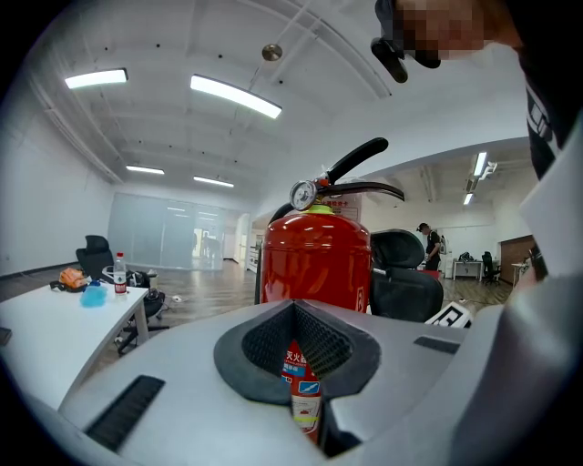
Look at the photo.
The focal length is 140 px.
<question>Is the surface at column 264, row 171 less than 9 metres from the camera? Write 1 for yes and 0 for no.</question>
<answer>1</answer>
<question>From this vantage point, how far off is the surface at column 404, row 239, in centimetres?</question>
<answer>43.3 centimetres</answer>
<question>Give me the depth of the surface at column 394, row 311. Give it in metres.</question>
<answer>0.483 metres</answer>
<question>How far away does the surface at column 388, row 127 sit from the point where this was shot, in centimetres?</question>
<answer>149.2 centimetres</answer>
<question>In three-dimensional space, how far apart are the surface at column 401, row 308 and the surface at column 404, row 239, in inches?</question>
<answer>11.5 inches</answer>
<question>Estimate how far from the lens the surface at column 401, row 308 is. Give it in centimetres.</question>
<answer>44.5 centimetres</answer>
